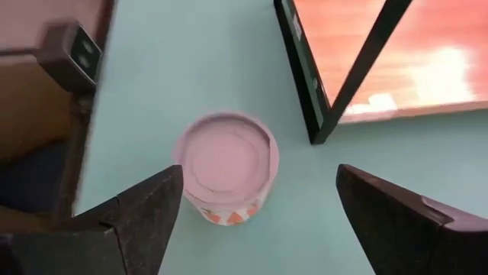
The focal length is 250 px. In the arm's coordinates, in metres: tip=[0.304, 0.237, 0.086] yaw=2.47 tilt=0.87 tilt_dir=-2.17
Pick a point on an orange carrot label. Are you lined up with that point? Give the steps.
Orange carrot label: pixel (234, 218)
Where the gripper would land if it went straight down: (266, 210)
Error right in the picture ≈ -0.019 m
Error up in the picture ≈ -0.005 m
Picture right, in the arm's axes = (cos(yaw), sin(yaw)) = (cos(2.47), sin(2.47)) = (-0.783, 0.622)
Picture up, in the arm's axes = (-sin(yaw), cos(yaw)) = (-0.622, -0.783)
Move = error right × picture right + error up × picture up = -0.019 × (-0.783, 0.622) + (-0.005) × (-0.622, -0.783) = (0.018, -0.008) m
New position = tip + move = (0.304, 0.237) + (0.018, -0.008) = (0.322, 0.229) m
Distance to move = √(0.018² + (-0.008)²) = 0.01970 m
Lined up (within 0.02 m)? 0.01970 < 0.02, so yes
